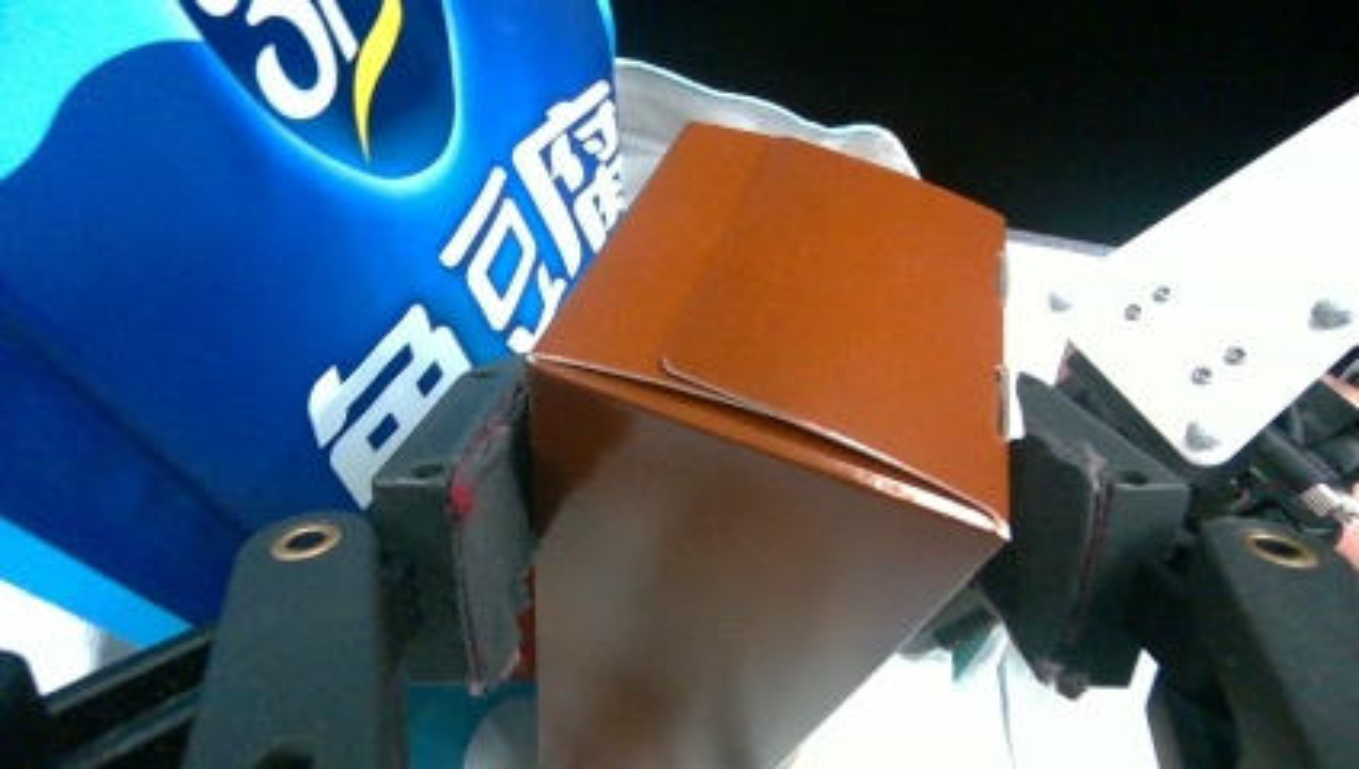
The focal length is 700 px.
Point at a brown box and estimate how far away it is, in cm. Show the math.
Position in the image: (770, 491)
Edge pixels: (534, 448), (1002, 441)
Span in the image = √((1002 − 534)² + (448 − 441)²) = 468 px
Real span ≈ 5.4 cm
Depth = focal length × real span ÷ span in the image = 700 × 5.4 ÷ 468 = 8.1 cm
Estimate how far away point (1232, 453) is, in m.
0.136
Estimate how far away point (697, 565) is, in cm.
8.9
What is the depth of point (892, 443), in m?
0.075
